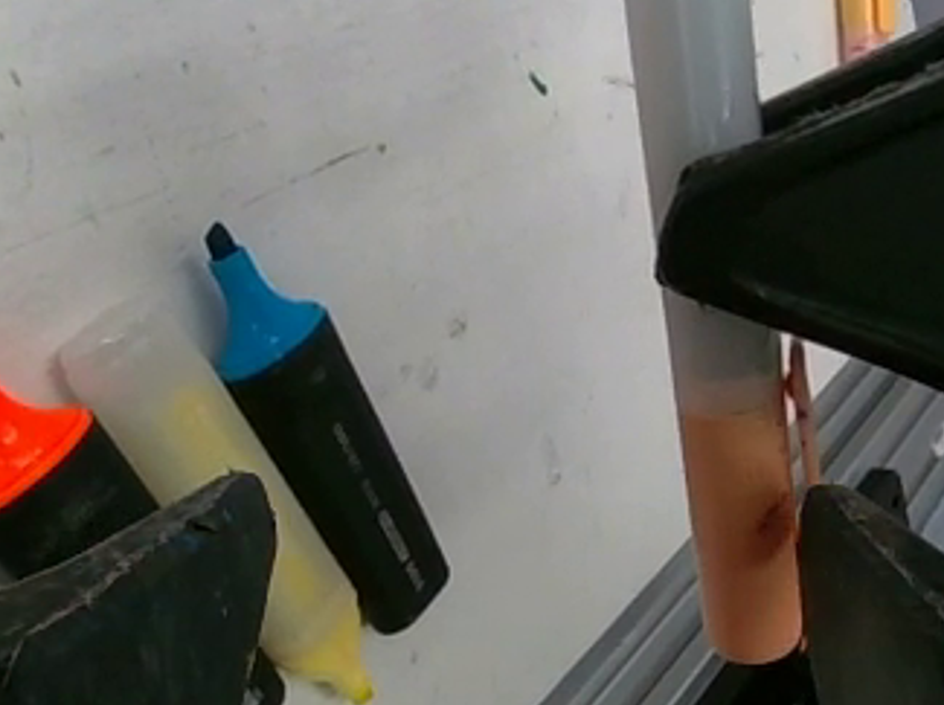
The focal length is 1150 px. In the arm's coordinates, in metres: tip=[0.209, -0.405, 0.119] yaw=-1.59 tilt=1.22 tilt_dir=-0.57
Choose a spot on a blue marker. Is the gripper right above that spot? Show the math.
Blue marker: pixel (286, 367)
Where the gripper would land: (133, 486)
Offset right in the image ≈ 0.031 m
Offset up in the image ≈ 0.023 m
Image right, in the arm's axes = (cos(yaw), sin(yaw)) = (cos(-1.59), sin(-1.59)) = (-0.019, -1.000)
Image up, in the arm's axes = (-sin(yaw), cos(yaw)) = (1.000, -0.019)
Move = offset right × image right + offset up × image up = 0.031 × (-0.019, -1.000) + 0.023 × (1.000, -0.019) = (0.022, -0.031) m
Goal = tip + move = (0.209, -0.405) + (0.022, -0.031) = (0.231, -0.436) m
Distance to move = √(0.022² + (-0.031)²) = 0.038 m
Lined up (within 0.02 m)? 0.038 ≥ 0.02, so no
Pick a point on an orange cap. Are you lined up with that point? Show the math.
Orange cap: pixel (15, 442)
Where the gripper would land: (133, 486)
Offset right in the image ≈ -0.021 m
Offset up in the image ≈ 0.008 m
Image right, in the arm's axes = (cos(yaw), sin(yaw)) = (cos(-1.59), sin(-1.59)) = (-0.019, -1.000)
Image up, in the arm's axes = (-sin(yaw), cos(yaw)) = (1.000, -0.019)
Move = offset right × image right + offset up × image up = -0.021 × (-0.019, -1.000) + 0.008 × (1.000, -0.019) = (0.008, 0.021) m
Goal = tip + move = (0.209, -0.405) + (0.008, 0.021) = (0.217, -0.384) m
Distance to move = √(0.008² + 0.021²) = 0.022 m
Lined up (within 0.02 m)? 0.022 ≥ 0.02, so no
